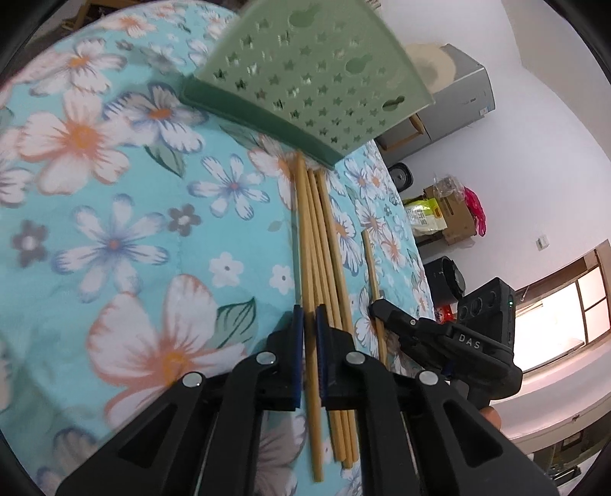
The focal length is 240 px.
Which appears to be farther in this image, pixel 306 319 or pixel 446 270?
pixel 446 270

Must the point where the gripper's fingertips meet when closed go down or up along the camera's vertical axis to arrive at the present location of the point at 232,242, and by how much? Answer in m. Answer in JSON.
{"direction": "up", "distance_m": 0.042}

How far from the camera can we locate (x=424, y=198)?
166.3 centimetres

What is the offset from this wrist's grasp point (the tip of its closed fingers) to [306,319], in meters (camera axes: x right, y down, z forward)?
(0.000, -0.001, -0.004)

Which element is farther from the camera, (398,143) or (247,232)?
(398,143)

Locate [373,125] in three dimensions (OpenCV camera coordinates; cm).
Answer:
(6.6, -13.0, 19.8)

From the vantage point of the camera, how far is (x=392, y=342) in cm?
20.4

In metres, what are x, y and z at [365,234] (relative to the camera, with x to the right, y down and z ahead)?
(0.062, -0.023, 0.238)

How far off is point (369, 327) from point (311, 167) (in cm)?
15.1

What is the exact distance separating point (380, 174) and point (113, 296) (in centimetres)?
37.9

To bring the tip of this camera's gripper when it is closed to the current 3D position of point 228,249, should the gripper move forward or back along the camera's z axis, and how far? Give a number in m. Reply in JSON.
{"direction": "back", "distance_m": 0.019}

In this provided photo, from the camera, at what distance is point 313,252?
156 mm

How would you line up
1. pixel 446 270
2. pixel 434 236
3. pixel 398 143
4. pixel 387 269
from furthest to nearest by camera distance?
pixel 434 236
pixel 446 270
pixel 398 143
pixel 387 269

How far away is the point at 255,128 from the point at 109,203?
0.130 metres

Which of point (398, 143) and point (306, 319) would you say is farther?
point (398, 143)

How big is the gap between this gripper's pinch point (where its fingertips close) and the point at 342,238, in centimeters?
9.1

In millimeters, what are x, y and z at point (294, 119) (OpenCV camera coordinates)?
(-10, -118, 177)

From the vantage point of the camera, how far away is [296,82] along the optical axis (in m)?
0.141

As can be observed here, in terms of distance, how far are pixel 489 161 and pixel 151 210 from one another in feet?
8.161

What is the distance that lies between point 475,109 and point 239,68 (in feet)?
8.253

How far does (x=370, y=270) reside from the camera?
0.219m

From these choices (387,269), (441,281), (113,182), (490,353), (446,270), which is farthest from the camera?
(446,270)

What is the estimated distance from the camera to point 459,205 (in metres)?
1.502

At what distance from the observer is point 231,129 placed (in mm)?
143

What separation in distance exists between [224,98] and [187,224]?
10.9 centimetres

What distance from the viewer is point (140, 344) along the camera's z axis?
6.6 centimetres

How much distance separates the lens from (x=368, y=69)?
0.134 metres
